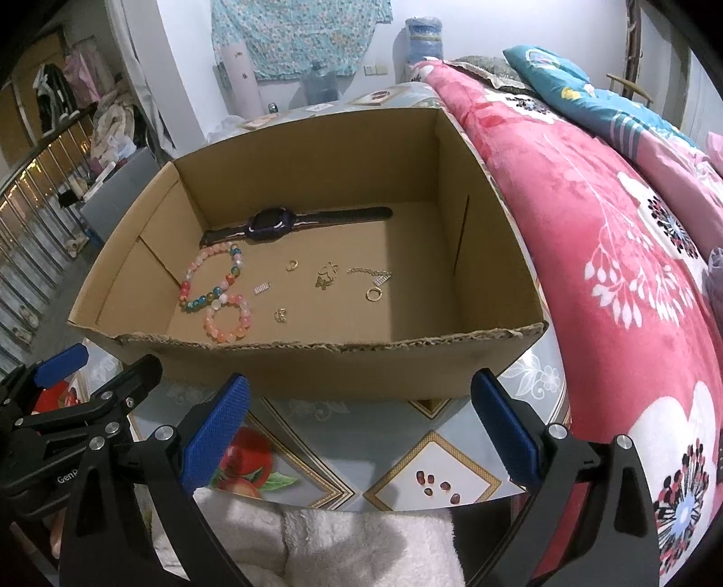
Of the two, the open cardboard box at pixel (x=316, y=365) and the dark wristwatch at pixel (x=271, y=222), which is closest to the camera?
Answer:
The open cardboard box sits closer.
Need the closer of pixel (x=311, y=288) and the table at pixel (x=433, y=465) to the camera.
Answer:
The table at pixel (x=433, y=465), by the look of it.
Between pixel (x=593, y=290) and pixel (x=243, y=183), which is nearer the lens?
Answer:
The closer one is pixel (x=593, y=290).
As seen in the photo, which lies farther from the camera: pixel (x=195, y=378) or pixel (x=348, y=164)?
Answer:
Pixel (x=348, y=164), by depth.
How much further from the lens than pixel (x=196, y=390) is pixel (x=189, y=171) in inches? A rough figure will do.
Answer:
Something like 2 inches.
